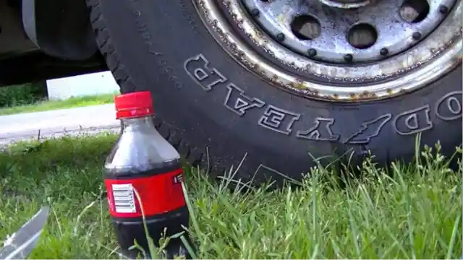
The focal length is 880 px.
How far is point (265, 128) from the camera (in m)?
0.814
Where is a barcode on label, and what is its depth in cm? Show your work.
Pixel: (124, 198)
Opposite edges: (119, 184), (128, 212)
Apparent size = sqrt((128 - 119)**2 + (212 - 184)**2) = 29 px
True size ~ 2.4 cm
Distance from the camera = focal length * true size / apparent size = 880 * 2.4 / 29 = 72.8 cm
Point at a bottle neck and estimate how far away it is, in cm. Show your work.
Pixel: (138, 122)
Opposite edges: (121, 122), (152, 121)
Apparent size = sqrt((152 - 121)**2 + (122 - 121)**2) = 31 px
True size ~ 2.7 cm
Distance from the camera = focal length * true size / apparent size = 880 * 2.7 / 31 = 76.6 cm
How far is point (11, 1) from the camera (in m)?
1.094
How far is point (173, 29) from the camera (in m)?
0.836
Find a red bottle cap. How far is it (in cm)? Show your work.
Pixel: (134, 105)
Opposite edges: (116, 107), (152, 102)
Apparent size = sqrt((152 - 116)**2 + (107 - 102)**2) = 36 px
True size ~ 3.0 cm
Distance from the camera = focal length * true size / apparent size = 880 * 3.0 / 36 = 73.3 cm
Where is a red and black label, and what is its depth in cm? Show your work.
Pixel: (147, 193)
Opposite edges: (108, 200), (182, 190)
Apparent size = sqrt((182 - 108)**2 + (200 - 190)**2) = 75 px
True size ~ 6.1 cm
Distance from the camera = focal length * true size / apparent size = 880 * 6.1 / 75 = 71.6 cm
